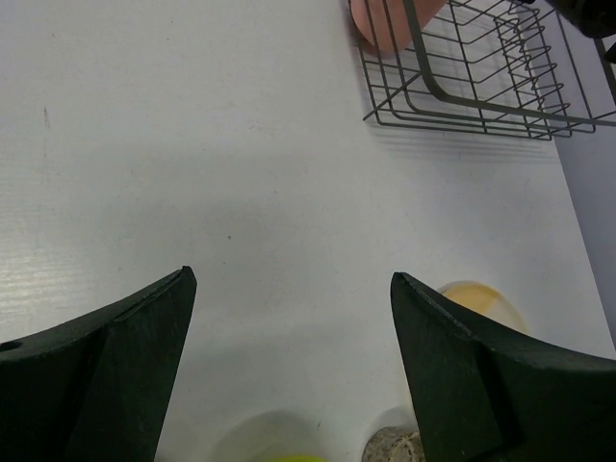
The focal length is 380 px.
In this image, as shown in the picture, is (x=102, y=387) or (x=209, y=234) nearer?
(x=102, y=387)

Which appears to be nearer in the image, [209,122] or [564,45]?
[209,122]

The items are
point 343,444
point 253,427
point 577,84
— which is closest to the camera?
point 253,427

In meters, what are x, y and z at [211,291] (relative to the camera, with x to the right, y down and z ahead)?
(-0.077, 0.047, 0.306)

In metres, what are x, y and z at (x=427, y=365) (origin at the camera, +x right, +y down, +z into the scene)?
(0.034, 0.036, 0.104)

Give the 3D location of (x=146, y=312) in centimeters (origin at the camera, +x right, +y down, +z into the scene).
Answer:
(-4.5, 2.2, 10.6)

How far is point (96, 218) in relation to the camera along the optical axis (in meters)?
0.277

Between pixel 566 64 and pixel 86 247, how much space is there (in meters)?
0.802

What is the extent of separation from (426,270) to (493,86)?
349 millimetres

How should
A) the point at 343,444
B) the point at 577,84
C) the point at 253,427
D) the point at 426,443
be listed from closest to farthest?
the point at 426,443
the point at 253,427
the point at 343,444
the point at 577,84

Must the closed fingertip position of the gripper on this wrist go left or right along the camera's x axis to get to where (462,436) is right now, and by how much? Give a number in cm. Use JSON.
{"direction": "right", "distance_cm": 4.0}

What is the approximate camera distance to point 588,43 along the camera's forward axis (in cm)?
63.5

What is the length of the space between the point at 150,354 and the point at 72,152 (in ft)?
0.770

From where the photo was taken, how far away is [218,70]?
0.355 metres

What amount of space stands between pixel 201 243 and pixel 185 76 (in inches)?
6.06

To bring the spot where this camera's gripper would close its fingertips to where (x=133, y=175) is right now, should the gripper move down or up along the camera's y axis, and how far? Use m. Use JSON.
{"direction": "up", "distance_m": 0.063}

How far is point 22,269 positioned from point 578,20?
15.48 inches

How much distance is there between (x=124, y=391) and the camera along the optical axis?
0.094 m

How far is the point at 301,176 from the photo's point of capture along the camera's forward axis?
373 millimetres

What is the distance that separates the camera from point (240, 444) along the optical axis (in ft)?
0.951

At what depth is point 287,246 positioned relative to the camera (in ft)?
1.143

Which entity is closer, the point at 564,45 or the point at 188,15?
the point at 188,15

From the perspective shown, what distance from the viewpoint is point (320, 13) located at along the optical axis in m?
0.436

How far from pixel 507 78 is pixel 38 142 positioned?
0.650 meters

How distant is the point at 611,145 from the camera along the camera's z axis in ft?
2.013

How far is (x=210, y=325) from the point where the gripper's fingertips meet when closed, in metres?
0.175

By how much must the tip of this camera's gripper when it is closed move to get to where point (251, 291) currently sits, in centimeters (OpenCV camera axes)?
(-4.1, 3.2, 17.3)
